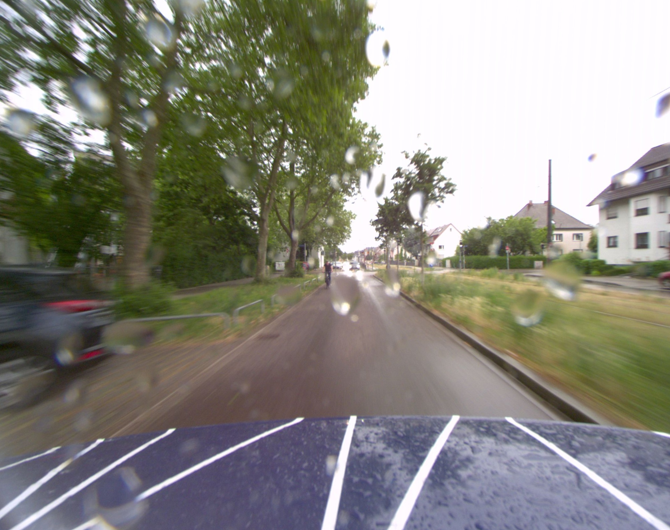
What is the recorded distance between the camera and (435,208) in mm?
12888

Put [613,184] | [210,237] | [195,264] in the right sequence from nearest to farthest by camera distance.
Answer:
[195,264] → [210,237] → [613,184]

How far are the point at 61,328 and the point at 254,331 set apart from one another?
409 cm

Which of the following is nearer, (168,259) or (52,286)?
(52,286)

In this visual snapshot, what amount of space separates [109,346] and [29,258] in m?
21.1

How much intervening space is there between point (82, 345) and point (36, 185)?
38.7 feet

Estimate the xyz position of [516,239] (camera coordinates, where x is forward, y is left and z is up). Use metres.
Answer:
(42.09, -26.28, 3.64)

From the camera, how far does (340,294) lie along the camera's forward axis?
15860 mm

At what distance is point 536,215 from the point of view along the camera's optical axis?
5488cm

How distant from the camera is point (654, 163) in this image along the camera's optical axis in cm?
2398

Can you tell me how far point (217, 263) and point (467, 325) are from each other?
1793 cm

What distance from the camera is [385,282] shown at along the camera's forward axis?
69.4 ft

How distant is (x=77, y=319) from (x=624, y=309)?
13.7 metres

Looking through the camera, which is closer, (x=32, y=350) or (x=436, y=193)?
(x=32, y=350)

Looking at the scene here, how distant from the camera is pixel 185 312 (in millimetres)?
9043

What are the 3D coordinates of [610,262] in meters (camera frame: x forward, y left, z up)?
(27.62, -26.76, 0.20)

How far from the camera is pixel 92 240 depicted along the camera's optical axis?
1137 cm

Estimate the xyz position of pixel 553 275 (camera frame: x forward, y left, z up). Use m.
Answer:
(27.82, -21.12, -1.02)

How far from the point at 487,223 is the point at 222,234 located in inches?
1626

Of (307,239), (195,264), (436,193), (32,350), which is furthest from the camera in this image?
(307,239)

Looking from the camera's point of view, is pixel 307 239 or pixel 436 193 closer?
pixel 436 193

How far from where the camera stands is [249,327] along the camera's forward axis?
7.83m

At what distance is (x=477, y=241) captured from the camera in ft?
152
